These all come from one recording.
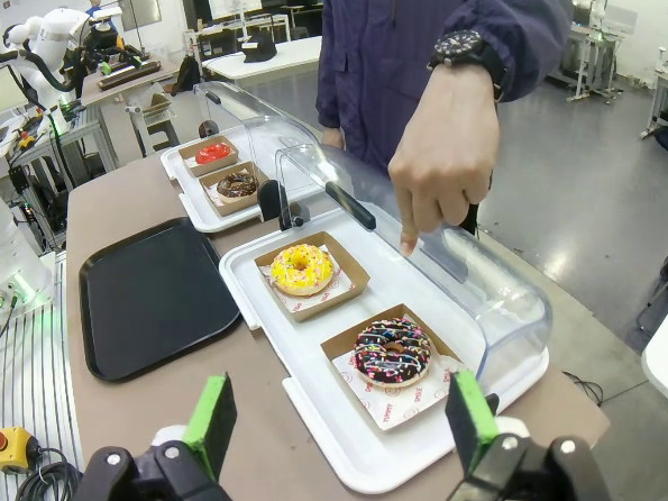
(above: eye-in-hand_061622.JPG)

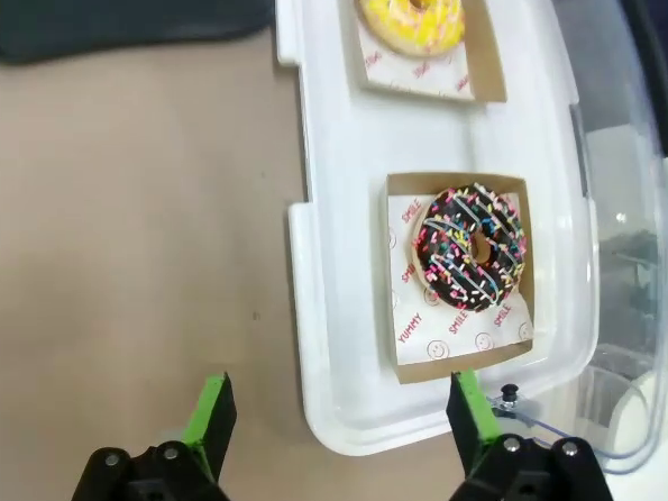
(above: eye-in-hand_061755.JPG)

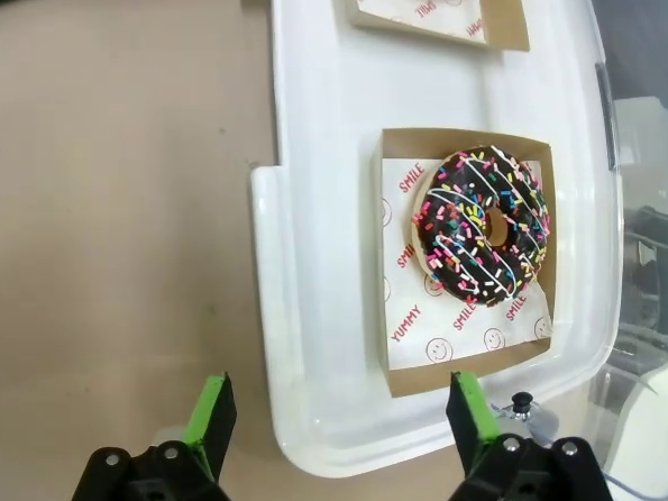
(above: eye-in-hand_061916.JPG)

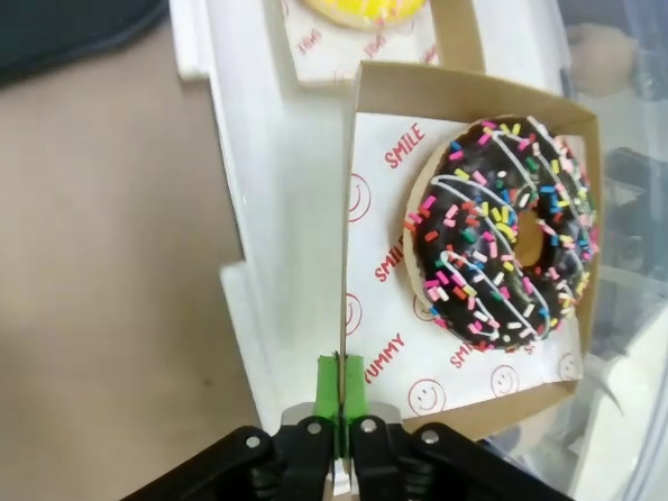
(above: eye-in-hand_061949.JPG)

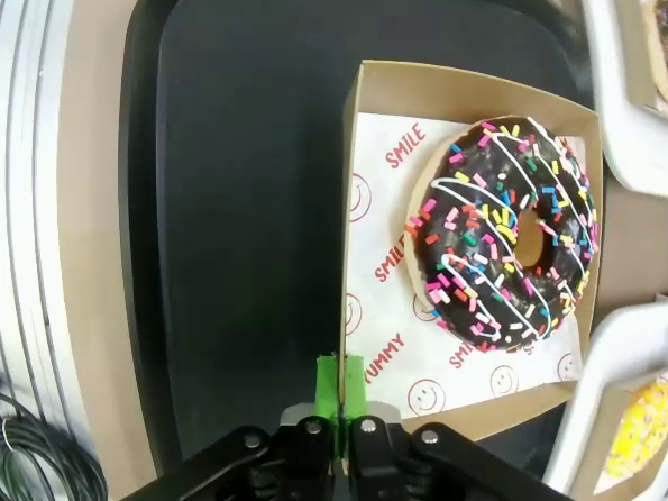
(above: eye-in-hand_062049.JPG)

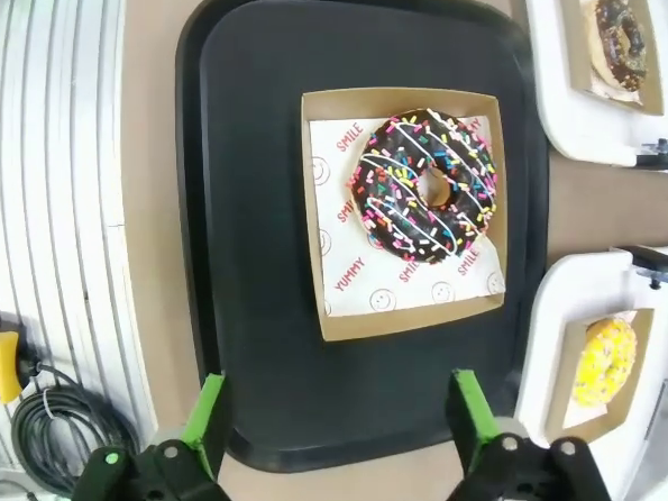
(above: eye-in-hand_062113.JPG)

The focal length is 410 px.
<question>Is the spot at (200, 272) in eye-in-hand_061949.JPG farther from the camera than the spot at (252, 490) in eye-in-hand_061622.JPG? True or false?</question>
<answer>False.</answer>
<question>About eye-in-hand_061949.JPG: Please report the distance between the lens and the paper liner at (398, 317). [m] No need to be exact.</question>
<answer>About 0.17 m.</answer>
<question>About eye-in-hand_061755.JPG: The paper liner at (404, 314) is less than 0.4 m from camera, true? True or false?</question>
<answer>True.</answer>
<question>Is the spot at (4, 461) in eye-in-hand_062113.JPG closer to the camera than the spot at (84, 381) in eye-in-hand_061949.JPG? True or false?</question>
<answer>False.</answer>
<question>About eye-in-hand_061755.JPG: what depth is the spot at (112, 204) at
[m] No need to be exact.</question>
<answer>About 0.23 m.</answer>
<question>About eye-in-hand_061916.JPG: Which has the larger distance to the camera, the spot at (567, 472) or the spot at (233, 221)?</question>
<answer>The spot at (233, 221).</answer>
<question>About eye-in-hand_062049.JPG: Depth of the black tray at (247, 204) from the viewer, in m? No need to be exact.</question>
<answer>About 0.18 m.</answer>
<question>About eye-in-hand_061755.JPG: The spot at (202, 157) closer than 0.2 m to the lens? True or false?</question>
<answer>False.</answer>
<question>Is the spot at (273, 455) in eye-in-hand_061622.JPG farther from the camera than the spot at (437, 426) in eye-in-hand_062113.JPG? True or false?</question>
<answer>True.</answer>
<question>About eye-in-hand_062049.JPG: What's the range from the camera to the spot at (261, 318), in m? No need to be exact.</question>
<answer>About 0.19 m.</answer>
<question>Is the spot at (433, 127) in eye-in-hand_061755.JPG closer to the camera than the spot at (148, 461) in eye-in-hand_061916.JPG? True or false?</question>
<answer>False.</answer>
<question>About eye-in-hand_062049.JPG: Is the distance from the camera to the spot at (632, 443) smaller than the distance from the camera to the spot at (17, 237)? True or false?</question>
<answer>True.</answer>
